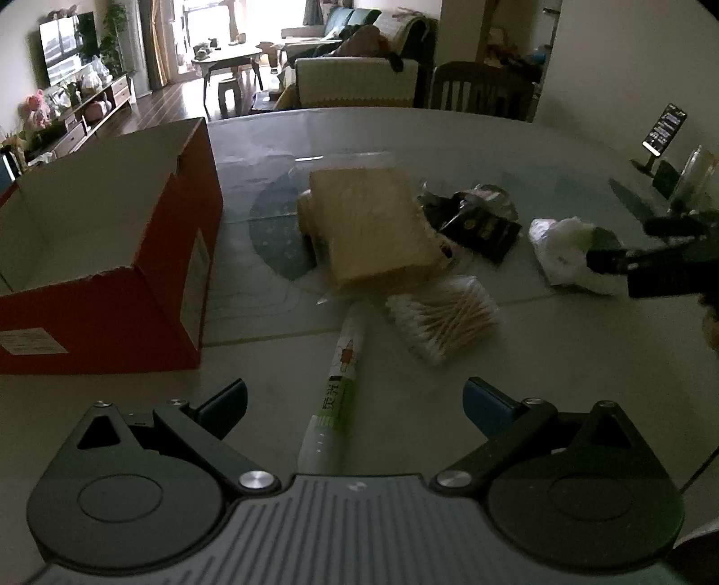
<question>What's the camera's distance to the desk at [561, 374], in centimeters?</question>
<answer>23 cm</answer>
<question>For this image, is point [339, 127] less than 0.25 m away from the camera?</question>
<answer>no</answer>
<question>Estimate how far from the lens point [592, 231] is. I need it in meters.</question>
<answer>0.25 m</answer>
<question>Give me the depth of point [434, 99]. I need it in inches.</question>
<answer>39 in</answer>
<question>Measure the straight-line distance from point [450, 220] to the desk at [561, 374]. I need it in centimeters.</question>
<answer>19 cm</answer>
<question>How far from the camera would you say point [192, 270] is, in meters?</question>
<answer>0.23 m</answer>
